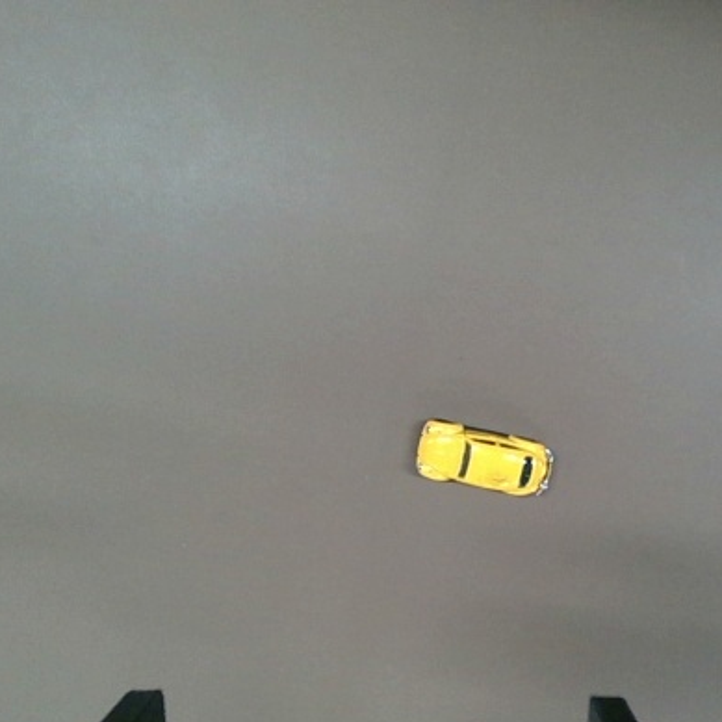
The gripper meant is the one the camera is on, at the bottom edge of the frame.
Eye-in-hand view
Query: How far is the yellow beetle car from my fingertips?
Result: 410 millimeters
